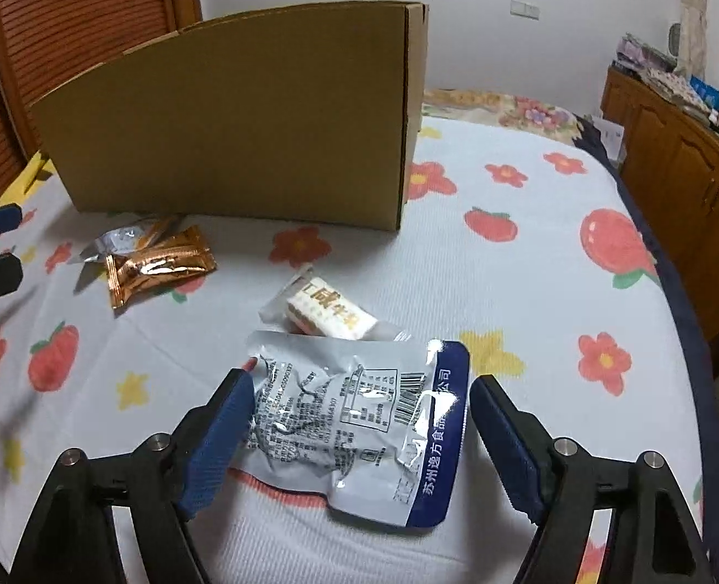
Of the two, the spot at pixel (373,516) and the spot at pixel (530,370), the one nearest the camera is the spot at pixel (373,516).
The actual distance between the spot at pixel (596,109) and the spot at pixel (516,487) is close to 93.4 inches.
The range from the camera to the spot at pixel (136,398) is 5.0 inches.
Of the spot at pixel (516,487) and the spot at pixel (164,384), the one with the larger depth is the spot at pixel (164,384).
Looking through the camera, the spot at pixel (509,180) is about 9.0 inches away.
